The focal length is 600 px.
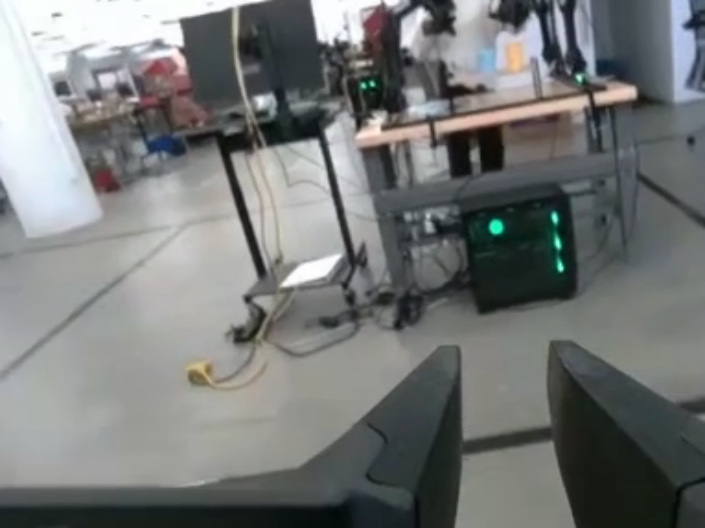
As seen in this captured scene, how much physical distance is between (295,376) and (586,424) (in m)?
2.517

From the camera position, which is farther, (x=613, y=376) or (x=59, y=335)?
(x=59, y=335)

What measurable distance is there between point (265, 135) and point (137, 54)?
3.569 metres

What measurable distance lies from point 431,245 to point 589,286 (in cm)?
81.3

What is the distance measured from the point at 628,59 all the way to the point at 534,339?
4.955m

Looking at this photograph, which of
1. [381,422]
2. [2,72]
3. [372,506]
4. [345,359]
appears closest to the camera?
[372,506]

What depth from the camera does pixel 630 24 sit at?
5.787 m

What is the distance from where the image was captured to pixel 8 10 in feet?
16.507

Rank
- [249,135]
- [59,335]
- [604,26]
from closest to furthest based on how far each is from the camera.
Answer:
[249,135]
[59,335]
[604,26]

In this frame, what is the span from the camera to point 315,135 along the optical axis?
2.898 m

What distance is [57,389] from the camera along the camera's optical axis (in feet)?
9.646

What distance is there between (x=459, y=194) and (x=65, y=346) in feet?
7.342

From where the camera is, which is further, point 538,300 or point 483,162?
point 483,162

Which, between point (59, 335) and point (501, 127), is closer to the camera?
point (501, 127)

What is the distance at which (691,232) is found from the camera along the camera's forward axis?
2.892m

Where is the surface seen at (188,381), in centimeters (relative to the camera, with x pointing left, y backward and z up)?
(69.4, -271.7, -51.0)

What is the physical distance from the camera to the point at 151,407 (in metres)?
2.591

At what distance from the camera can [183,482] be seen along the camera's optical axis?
81.52 inches

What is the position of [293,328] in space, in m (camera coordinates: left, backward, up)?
(0.272, -2.968, -0.312)

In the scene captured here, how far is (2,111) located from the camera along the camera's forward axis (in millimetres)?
5207

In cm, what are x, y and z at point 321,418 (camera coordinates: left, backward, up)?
(10.5, -220.9, -56.2)

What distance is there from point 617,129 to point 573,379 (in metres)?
2.825

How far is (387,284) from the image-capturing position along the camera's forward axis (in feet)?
10.084
